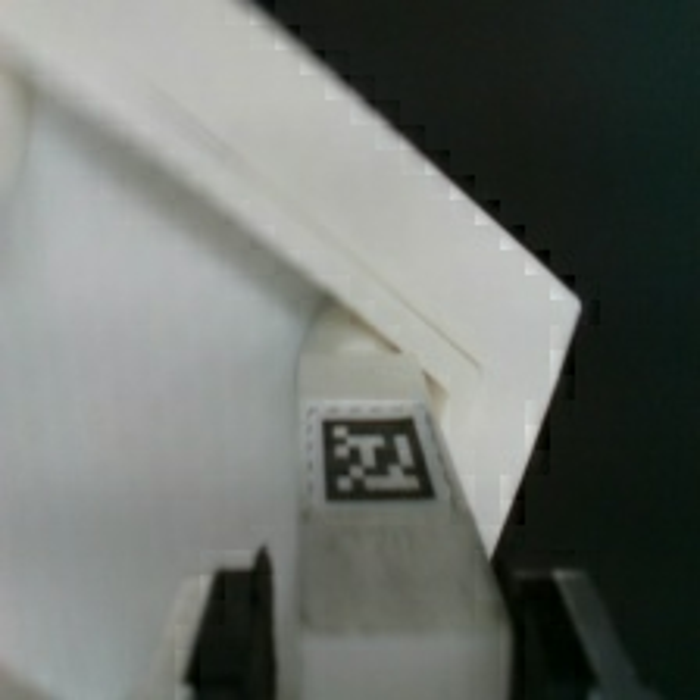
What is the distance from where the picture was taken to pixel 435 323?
0.423ft

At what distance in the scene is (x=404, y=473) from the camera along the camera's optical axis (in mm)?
84

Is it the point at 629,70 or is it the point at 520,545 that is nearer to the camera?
the point at 629,70

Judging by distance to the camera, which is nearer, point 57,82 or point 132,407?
point 57,82

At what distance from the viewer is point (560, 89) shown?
0.492 feet

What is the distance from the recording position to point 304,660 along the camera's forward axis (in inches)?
2.54

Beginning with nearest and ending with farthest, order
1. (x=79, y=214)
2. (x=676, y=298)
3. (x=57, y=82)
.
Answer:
(x=57, y=82)
(x=79, y=214)
(x=676, y=298)

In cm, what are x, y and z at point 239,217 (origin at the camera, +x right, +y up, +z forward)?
(-2.8, 1.7, 11.9)

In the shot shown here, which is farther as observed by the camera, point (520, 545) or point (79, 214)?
point (520, 545)

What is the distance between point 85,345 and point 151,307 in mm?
20

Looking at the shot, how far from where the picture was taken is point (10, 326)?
0.143 meters

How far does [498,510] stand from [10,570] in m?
0.152

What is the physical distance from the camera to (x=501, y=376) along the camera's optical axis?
0.134 m

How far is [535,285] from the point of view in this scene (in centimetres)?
13.1

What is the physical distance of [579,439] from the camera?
0.172m

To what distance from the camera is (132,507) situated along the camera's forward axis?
157 millimetres

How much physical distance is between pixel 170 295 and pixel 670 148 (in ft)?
0.516

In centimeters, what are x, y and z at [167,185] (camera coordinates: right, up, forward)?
(-5.3, 2.5, 14.0)

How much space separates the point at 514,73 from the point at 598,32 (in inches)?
1.04

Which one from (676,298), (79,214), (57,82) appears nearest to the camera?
(57,82)

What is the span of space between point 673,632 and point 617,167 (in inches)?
4.31

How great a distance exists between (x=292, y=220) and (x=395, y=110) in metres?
0.043

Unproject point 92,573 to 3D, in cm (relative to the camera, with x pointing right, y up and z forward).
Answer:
(-8.5, -4.2, 16.0)
